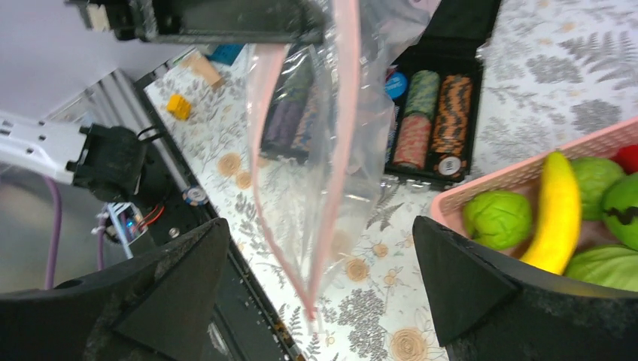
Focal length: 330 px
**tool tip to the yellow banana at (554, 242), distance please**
27.5 centimetres.

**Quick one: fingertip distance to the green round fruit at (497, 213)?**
27.3 centimetres.

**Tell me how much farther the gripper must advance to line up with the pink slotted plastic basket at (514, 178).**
16.1 centimetres.

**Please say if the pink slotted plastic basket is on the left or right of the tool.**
Right.

